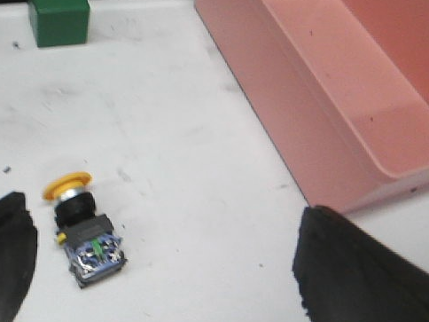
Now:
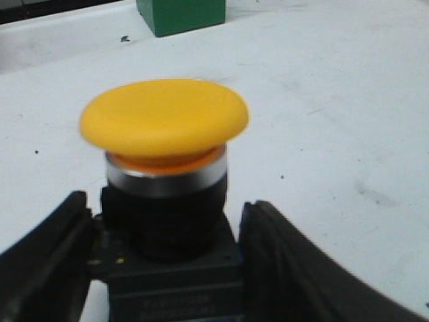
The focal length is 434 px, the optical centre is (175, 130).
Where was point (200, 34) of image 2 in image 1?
[67, 50]
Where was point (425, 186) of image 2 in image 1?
[149, 175]
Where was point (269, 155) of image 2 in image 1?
[83, 148]
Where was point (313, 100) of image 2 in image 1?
[118, 116]
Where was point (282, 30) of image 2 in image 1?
[119, 58]
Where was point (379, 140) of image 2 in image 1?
[140, 147]
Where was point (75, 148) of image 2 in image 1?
out of view
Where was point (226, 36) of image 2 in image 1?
[83, 56]
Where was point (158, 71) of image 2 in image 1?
[34, 78]
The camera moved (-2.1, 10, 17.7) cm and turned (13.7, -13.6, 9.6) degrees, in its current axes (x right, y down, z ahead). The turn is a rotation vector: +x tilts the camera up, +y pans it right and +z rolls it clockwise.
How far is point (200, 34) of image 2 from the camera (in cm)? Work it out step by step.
Match in image 1: (67, 50)
Lens distortion: small
Without the rotation = (67, 50) rotated by (-13.7, 13.6, -9.6) degrees = (170, 165)
Disparity in y = 165 - 34 = 131 px
Pixels from centre = 165 - 130 = 35 px
Depth = (focal length * move down - pixels from centre * move ahead) / disparity = (434 * 10 - 35 * 17.7) / 131 = (4340 - 619.5) / 131 = 3720.5 / 131 = 28.4 cm
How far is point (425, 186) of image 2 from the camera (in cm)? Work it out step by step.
Match in image 1: (149, 175)
Lens distortion: small
Without the rotation = (149, 175) rotated by (-13.7, 13.6, -9.6) degrees = (272, 281)
Disparity in x = 272 - 425 = -153 px
Pixels from centre = 272 - 175 = 97 px
Depth = (focal length * move right - pixels from centre * move ahead) / disparity = (434 * (-2.1) - 97 * 17.7) / (-153) = (-911.4 - 1716.9) / (-153) = -2628.3 / (-153) = 17.2 cm
